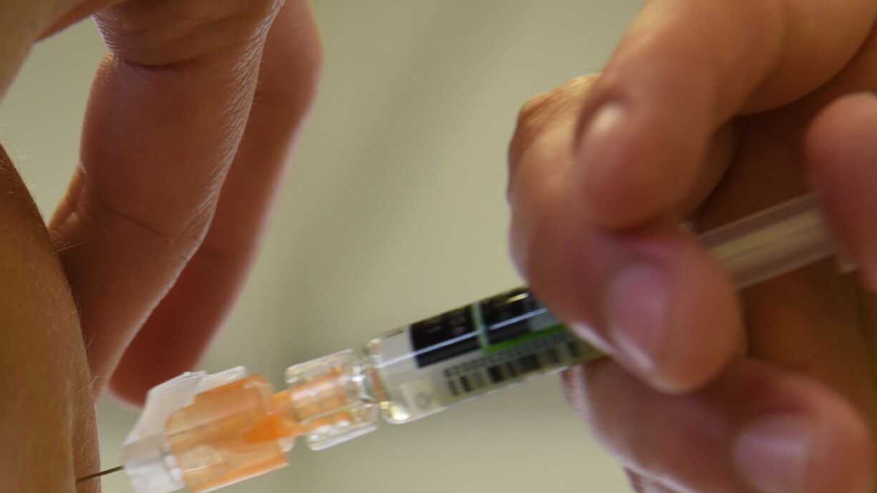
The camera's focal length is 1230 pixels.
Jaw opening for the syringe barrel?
10 millimetres
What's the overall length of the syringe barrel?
52 millimetres
